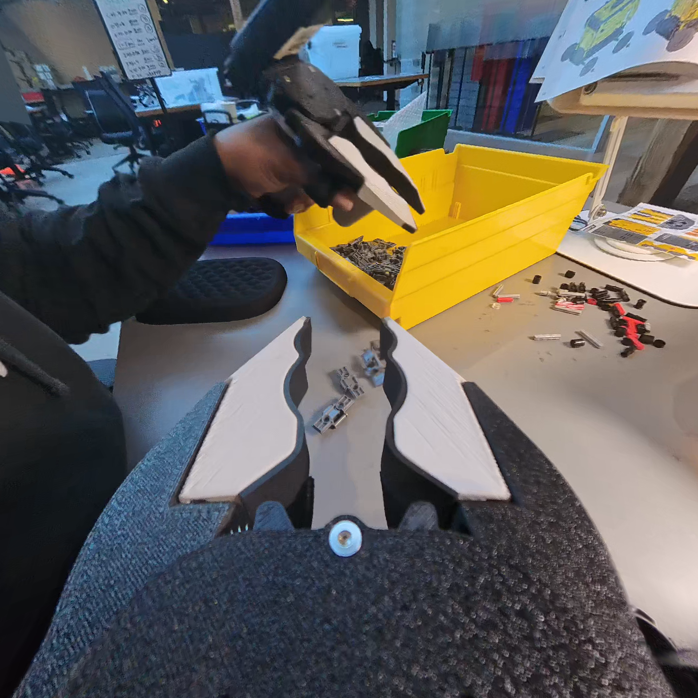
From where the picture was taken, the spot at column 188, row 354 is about 306 mm away.
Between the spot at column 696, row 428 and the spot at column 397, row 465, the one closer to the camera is the spot at column 397, row 465.
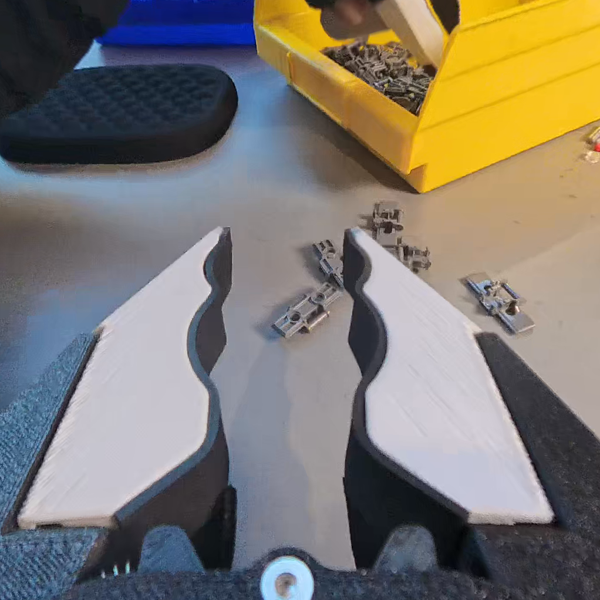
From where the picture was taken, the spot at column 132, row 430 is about 74 mm away.
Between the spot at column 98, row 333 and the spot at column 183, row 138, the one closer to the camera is the spot at column 98, row 333.
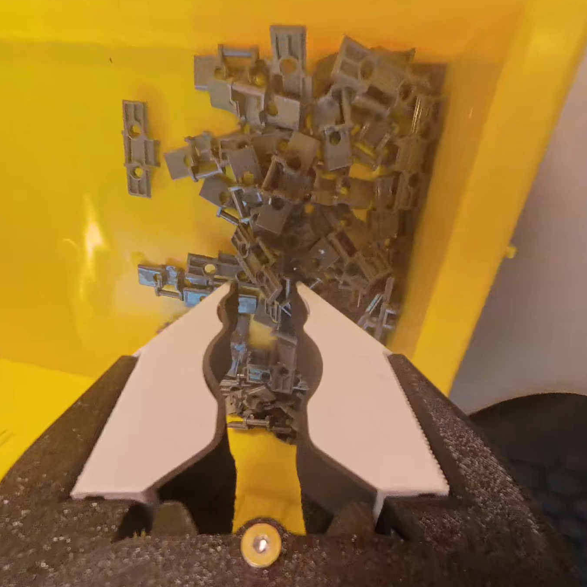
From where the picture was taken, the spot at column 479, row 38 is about 111 mm away.
